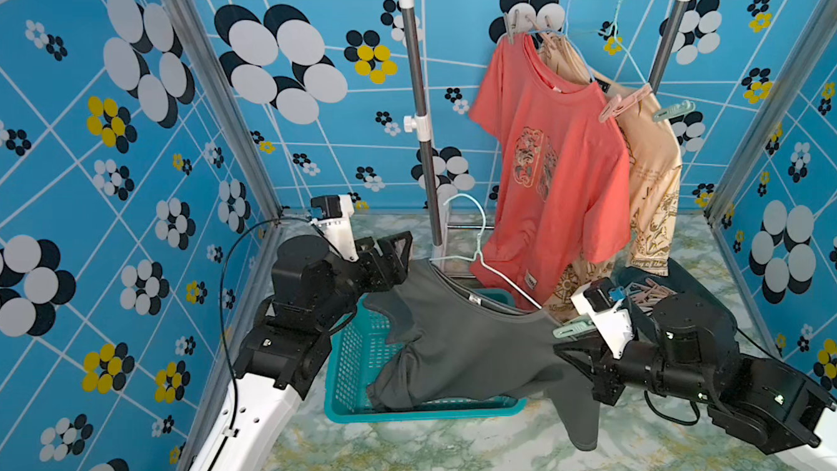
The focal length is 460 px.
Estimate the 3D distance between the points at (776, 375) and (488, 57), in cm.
74.0
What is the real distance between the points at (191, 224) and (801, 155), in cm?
124.5
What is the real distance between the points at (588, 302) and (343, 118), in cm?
75.4
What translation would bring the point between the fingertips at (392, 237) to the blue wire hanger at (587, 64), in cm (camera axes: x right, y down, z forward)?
31.7, -29.3, 6.4
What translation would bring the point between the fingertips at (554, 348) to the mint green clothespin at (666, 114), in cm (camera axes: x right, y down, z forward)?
14.7, -32.2, -2.2
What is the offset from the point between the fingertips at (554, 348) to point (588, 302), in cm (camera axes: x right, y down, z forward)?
2.4, -7.4, -8.8
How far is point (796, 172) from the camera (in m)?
0.969
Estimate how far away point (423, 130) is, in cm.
83.4
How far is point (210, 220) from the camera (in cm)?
98.3
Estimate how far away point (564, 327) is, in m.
0.614
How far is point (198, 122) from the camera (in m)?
0.942
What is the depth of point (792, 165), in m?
0.978
